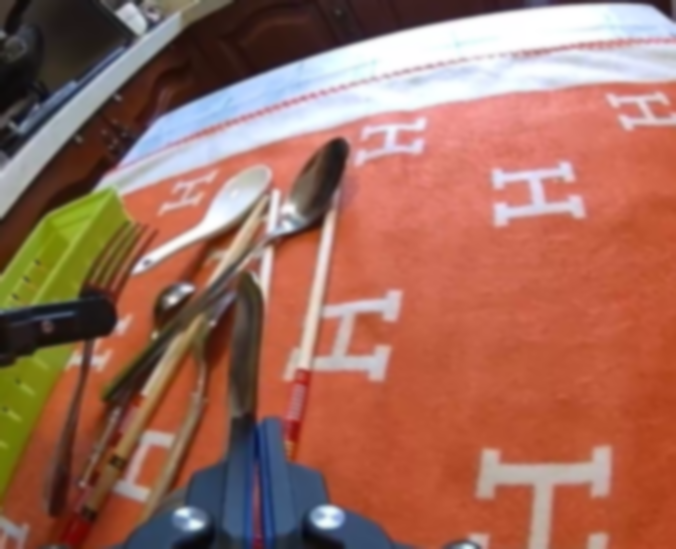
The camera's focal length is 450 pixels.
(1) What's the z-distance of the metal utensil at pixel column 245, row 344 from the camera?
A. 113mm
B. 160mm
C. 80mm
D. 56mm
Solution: A
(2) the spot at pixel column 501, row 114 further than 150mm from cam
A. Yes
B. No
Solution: A
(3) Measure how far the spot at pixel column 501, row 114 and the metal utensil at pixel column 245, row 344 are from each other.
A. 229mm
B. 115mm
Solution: A
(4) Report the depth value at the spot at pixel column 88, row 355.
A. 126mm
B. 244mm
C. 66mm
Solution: B
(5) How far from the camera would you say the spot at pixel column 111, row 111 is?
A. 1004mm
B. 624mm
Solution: B
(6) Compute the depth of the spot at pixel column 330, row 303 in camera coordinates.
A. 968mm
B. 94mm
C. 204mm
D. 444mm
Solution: C
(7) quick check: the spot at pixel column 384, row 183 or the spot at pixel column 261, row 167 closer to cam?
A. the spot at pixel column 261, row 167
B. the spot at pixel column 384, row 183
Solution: B
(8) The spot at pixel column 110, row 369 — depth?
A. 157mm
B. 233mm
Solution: B
